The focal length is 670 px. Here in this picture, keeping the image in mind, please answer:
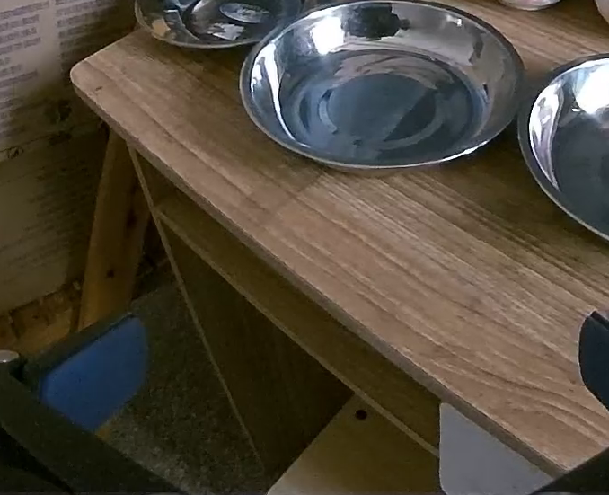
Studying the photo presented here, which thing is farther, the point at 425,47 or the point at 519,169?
the point at 425,47

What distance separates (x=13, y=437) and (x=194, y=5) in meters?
0.457

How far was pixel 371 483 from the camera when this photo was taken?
52.5 cm

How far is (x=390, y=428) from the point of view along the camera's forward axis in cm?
55.2

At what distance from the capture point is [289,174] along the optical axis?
0.363 metres

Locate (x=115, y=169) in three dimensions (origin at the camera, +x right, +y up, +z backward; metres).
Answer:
(-0.175, 0.069, -0.605)

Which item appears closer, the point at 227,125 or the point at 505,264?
the point at 505,264

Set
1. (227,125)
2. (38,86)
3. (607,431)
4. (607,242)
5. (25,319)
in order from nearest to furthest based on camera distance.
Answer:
(607,431) < (607,242) < (227,125) < (38,86) < (25,319)

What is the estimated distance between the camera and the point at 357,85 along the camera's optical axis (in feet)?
1.308

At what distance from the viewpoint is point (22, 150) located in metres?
0.559

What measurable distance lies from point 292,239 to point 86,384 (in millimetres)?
223

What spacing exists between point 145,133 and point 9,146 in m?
0.224

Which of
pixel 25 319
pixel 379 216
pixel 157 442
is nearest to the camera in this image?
pixel 379 216

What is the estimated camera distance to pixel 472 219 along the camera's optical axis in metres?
0.329

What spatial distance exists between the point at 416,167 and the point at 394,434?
292 mm

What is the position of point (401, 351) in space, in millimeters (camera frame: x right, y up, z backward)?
(40, -45, -284)

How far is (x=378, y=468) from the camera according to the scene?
20.91 inches

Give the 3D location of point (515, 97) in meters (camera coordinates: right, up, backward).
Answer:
(0.115, 0.081, -0.349)

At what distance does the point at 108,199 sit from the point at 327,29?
308 mm

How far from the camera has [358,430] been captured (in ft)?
1.821

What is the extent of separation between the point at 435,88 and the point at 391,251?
12.2cm

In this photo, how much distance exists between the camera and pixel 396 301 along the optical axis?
30.3 cm

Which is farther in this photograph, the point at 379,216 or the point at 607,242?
the point at 379,216
